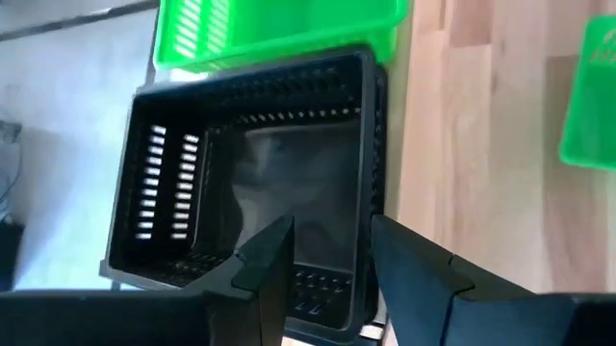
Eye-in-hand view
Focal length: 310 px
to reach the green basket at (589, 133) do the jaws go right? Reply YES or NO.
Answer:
YES
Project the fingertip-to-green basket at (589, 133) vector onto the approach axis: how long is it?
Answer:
approximately 169 millimeters
